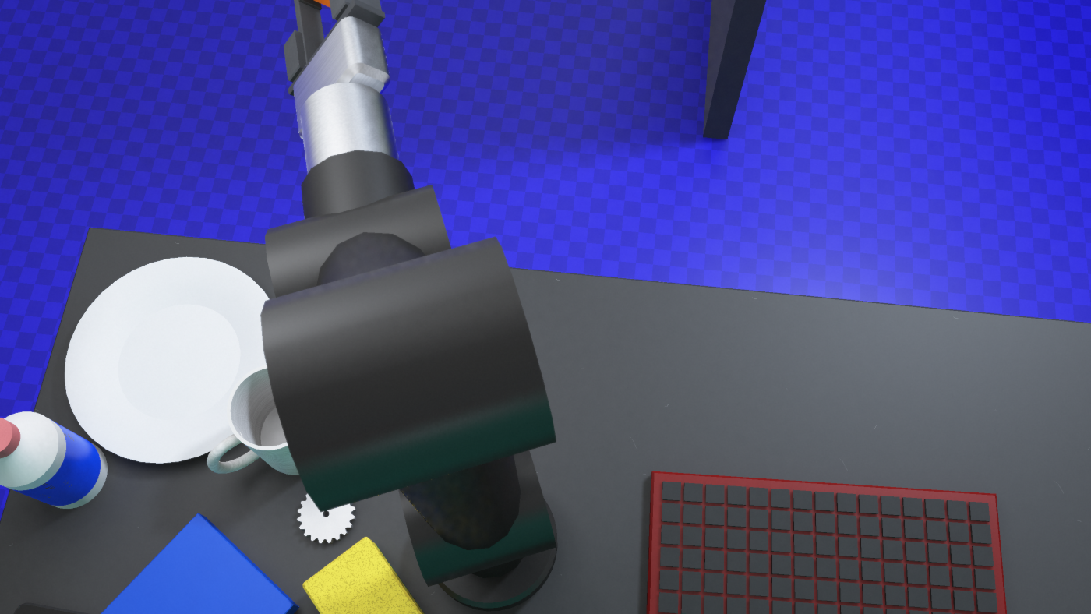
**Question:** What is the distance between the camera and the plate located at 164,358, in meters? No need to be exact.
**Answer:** about 0.97 m

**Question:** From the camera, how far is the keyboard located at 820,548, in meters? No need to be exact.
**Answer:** about 0.88 m

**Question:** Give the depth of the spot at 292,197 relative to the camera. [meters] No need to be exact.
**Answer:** about 1.86 m

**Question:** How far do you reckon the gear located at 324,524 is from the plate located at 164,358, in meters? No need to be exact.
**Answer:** about 0.23 m

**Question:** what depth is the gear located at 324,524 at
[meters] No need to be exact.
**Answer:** about 0.91 m

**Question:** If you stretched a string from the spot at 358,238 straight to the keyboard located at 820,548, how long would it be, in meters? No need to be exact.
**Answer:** about 0.54 m

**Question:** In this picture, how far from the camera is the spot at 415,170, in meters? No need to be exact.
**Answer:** about 1.88 m

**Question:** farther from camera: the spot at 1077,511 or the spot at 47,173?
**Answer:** the spot at 47,173

